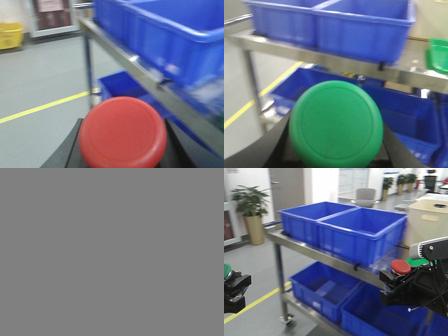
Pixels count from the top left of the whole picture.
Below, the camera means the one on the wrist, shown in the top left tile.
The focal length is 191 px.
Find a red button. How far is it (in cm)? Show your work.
Pixel: (123, 137)
Opposite edges: (78, 138), (167, 138)
Span in the image = 167 − 78 = 89 px
Real span ≈ 4.0 cm
Distance = focal length × real span / span in the image = 191 × 4.0 / 89 = 8.6 cm
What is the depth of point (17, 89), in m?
1.95
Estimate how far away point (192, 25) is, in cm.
84.7
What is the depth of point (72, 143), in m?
0.10
